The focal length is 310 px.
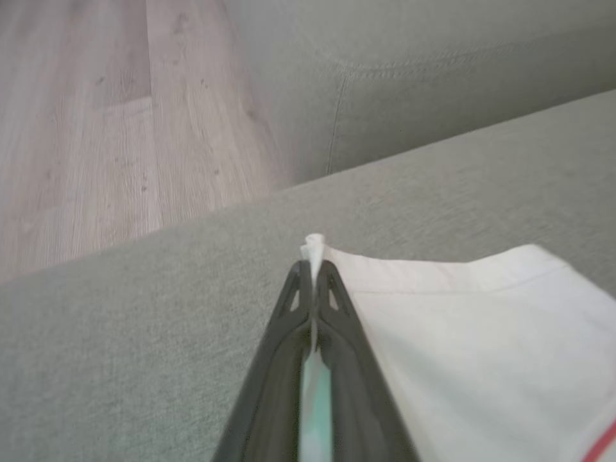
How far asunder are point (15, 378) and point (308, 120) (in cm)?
32.5

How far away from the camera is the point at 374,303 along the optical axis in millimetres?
134

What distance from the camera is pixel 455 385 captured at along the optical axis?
4.35 inches

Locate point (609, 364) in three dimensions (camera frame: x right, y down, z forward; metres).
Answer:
(0.113, 0.050, 0.108)

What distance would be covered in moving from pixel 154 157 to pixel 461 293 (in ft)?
2.492

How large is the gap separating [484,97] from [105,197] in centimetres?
72.2

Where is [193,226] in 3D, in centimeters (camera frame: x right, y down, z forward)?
(-7.0, -0.2, 19.2)

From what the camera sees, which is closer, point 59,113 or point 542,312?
point 542,312

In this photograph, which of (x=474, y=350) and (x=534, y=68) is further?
(x=534, y=68)

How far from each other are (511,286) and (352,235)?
76 mm

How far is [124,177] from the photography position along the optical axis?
71.0 cm

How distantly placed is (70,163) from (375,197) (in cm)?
83.4

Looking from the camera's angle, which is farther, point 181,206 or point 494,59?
point 181,206

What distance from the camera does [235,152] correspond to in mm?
731

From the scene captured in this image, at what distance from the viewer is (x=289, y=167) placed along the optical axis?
451 mm

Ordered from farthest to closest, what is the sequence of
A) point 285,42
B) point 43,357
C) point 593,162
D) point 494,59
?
point 285,42, point 494,59, point 593,162, point 43,357

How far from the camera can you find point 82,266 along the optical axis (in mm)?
184

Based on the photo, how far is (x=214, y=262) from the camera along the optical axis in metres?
0.165

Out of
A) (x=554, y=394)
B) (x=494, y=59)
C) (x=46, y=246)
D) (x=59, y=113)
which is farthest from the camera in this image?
(x=59, y=113)

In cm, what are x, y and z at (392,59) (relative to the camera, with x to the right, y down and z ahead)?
(8.1, -16.5, 30.5)

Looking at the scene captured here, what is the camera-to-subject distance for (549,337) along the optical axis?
0.118 metres

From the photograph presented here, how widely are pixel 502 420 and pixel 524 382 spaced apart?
0.056 feet

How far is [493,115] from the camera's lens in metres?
0.345
